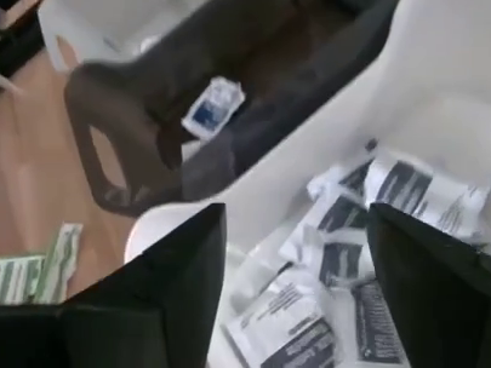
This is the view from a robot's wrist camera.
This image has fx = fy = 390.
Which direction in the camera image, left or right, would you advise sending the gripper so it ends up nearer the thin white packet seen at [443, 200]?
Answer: right
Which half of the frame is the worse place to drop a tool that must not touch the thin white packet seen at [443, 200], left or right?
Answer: right
